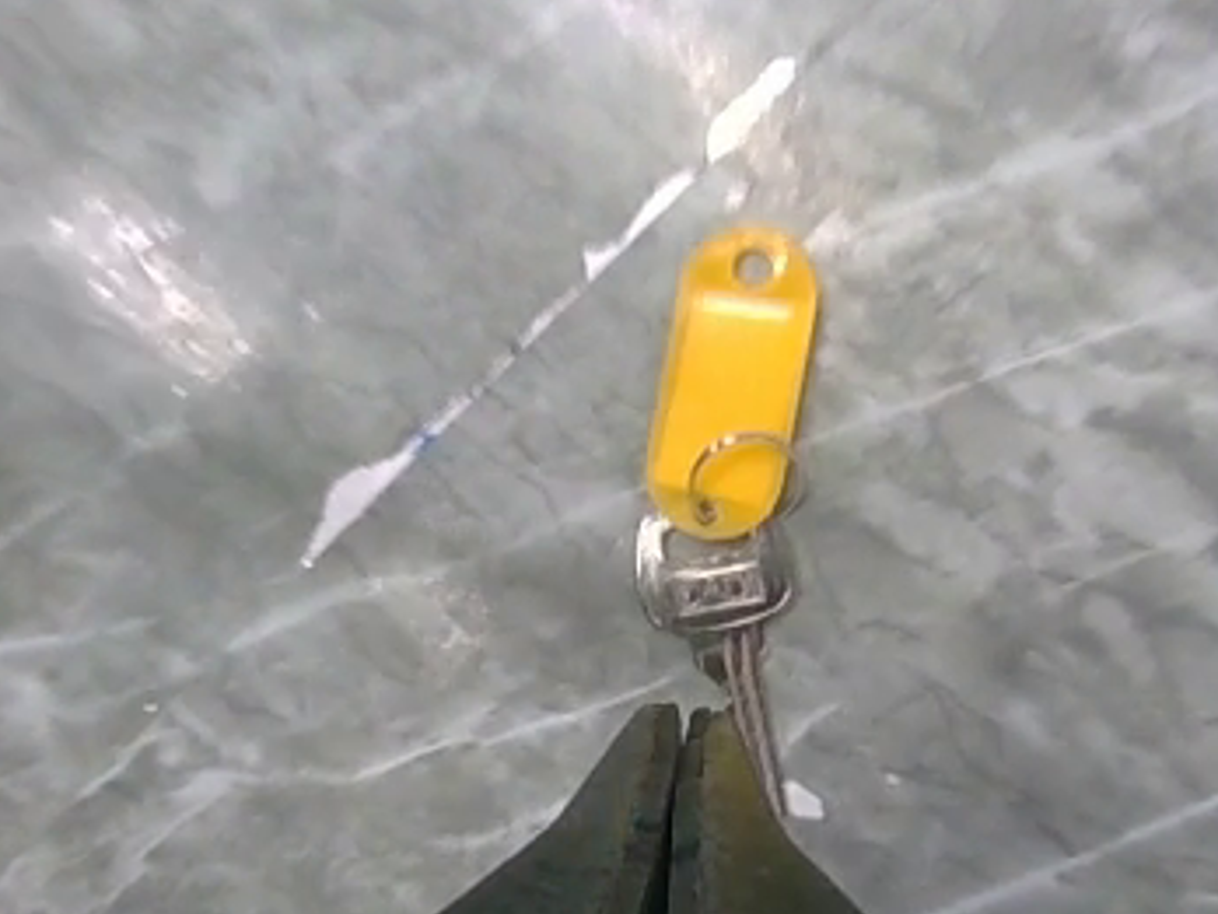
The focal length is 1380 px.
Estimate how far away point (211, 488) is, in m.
0.228
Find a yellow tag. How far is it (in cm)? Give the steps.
Location: (722, 435)
Edge pixels: (706, 538), (757, 227)
Span in the image = √((757 - 706)² + (538 - 227)²) = 315 px
Actual span ≈ 4.9 cm
Distance = focal length × actual span / span in the image = 1380 × 4.9 / 315 = 21.5 cm
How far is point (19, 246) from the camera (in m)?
0.228
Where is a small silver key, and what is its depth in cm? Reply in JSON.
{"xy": [708, 593], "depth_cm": 22.1}
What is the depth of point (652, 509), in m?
0.222
